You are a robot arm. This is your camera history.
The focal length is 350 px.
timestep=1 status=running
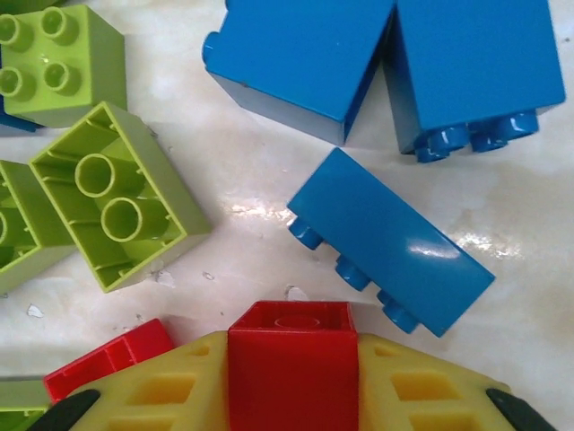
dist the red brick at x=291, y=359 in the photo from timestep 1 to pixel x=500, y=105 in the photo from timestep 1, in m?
0.076
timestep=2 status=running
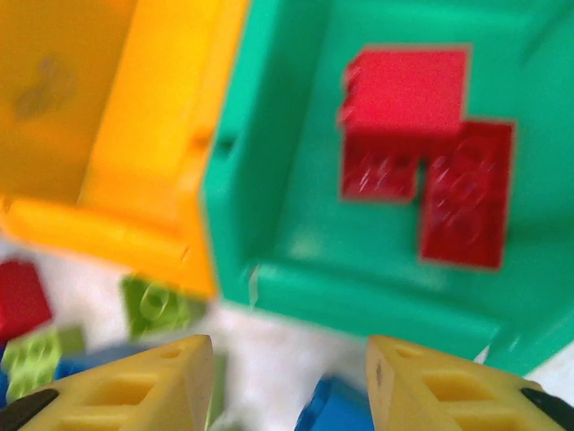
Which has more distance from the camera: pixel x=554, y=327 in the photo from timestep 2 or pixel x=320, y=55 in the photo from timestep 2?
pixel x=320, y=55 in the photo from timestep 2
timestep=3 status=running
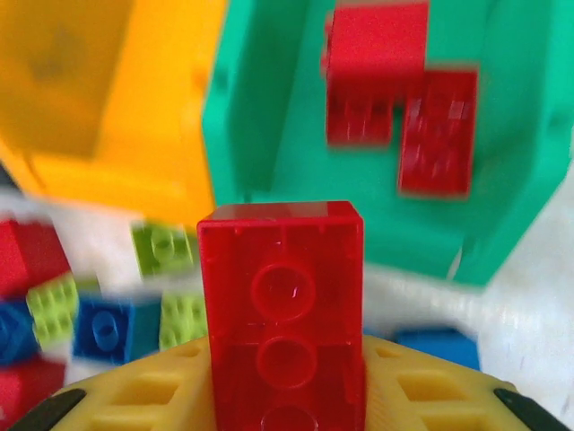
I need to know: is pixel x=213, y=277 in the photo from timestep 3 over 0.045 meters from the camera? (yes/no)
yes
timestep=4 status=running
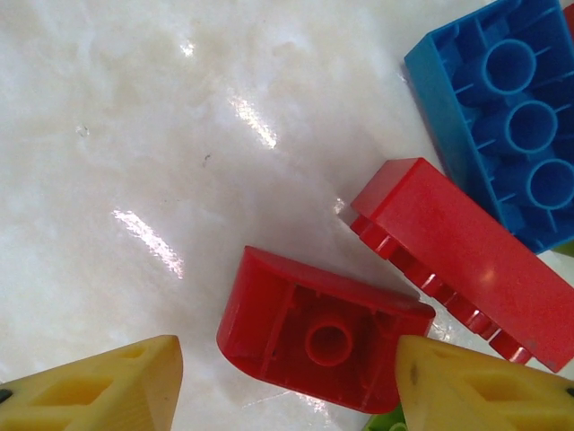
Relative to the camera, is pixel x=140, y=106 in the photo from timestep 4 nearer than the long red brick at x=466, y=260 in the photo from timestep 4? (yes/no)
no
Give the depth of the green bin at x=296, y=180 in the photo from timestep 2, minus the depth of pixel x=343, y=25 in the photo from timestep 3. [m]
0.030
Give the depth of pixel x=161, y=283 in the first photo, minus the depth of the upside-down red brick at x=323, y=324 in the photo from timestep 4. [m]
0.026
